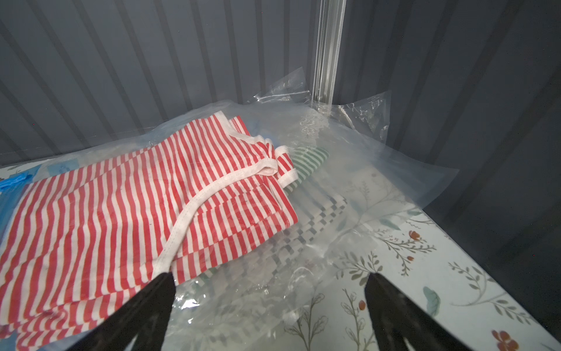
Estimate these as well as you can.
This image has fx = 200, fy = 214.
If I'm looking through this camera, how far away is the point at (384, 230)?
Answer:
241 millimetres
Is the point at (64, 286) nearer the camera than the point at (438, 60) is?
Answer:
Yes
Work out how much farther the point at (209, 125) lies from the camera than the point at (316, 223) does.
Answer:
54 millimetres
